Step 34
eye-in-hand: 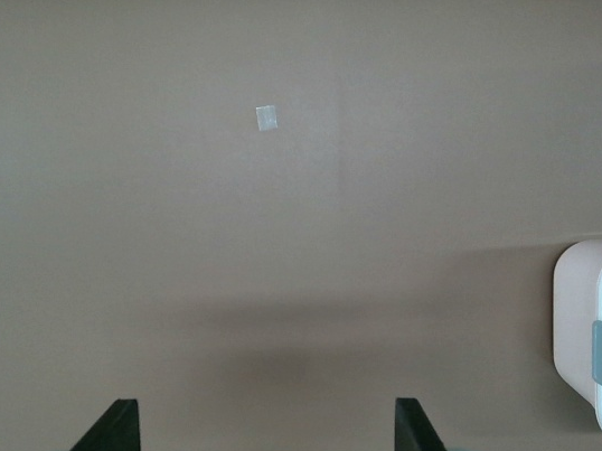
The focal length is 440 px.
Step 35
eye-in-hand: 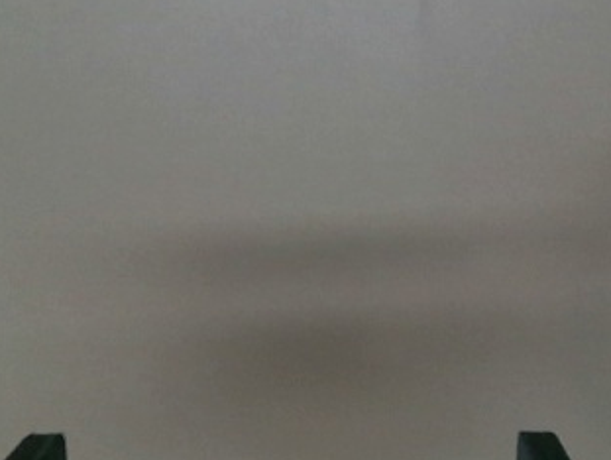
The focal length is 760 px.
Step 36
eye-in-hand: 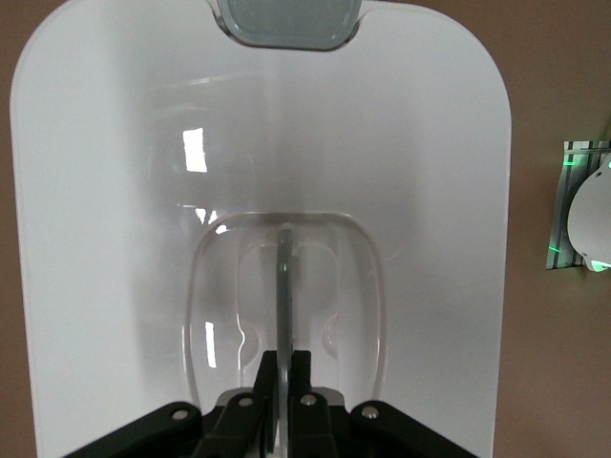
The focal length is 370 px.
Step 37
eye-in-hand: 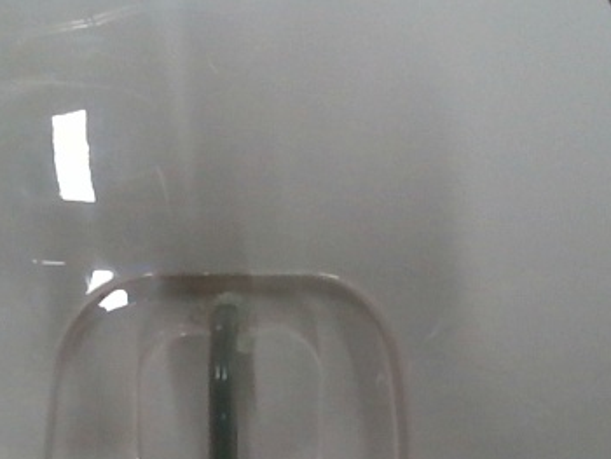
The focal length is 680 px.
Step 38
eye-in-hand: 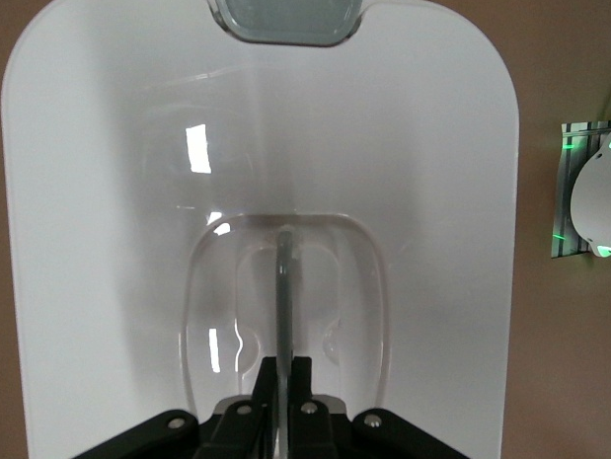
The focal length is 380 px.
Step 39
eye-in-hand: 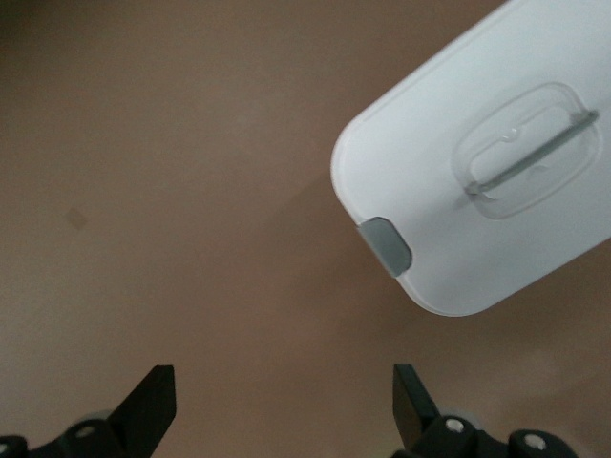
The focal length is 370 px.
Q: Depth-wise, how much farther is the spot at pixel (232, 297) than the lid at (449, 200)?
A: 194 mm
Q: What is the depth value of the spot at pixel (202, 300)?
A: 554 mm
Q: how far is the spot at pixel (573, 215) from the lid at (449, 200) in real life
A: 124 mm
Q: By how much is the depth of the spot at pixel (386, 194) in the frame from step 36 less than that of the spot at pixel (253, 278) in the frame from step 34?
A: 379 mm
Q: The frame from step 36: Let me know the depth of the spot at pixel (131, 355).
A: 193 mm
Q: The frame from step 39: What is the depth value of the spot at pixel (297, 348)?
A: 565 mm
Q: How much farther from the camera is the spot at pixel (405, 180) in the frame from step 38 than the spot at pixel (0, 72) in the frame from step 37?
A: 33 mm
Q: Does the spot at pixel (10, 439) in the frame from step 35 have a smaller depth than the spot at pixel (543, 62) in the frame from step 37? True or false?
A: False
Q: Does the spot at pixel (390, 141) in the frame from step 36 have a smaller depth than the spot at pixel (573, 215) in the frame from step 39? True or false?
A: True
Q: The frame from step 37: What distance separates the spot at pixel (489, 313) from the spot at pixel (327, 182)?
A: 60 mm
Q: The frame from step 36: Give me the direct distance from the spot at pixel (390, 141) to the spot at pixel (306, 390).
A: 131 mm
